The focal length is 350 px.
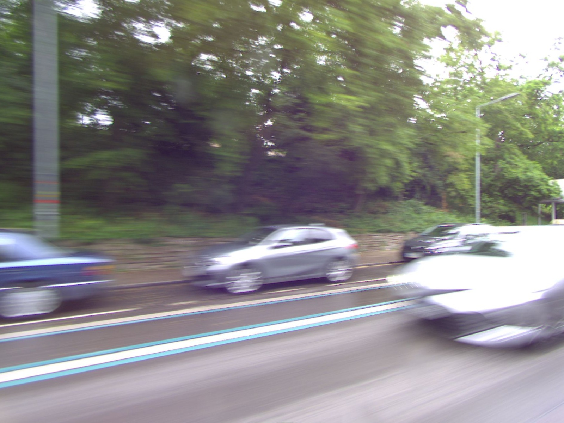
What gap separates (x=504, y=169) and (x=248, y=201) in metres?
19.5

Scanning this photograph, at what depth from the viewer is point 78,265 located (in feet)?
19.7

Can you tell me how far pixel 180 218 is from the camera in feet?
39.7

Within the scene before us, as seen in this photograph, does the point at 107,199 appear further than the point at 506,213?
No

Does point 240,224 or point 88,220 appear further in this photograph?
point 240,224

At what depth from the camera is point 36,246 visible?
5.80 meters

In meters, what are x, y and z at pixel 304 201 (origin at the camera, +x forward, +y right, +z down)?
(17.44, 1.11, -0.47)

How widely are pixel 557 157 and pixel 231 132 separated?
36939mm

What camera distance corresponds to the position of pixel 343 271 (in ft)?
29.6

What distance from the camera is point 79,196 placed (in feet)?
40.4

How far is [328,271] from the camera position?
8.73m

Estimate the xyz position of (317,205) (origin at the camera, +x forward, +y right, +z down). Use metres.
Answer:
(17.96, 1.85, -0.29)

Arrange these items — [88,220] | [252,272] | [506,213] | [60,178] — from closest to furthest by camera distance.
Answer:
1. [252,272]
2. [88,220]
3. [60,178]
4. [506,213]

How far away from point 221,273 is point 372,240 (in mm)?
10743

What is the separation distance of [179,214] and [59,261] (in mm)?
7083

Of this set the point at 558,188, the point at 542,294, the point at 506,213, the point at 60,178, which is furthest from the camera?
the point at 506,213

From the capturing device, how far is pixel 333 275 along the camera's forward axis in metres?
8.91

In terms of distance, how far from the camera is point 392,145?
411 inches

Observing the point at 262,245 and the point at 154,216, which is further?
the point at 154,216

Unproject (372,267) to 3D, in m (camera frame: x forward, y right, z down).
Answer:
(11.08, 2.91, 1.73)

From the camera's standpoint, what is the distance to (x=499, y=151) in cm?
2692

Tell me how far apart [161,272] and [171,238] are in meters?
1.44

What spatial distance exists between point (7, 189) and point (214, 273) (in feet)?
22.3
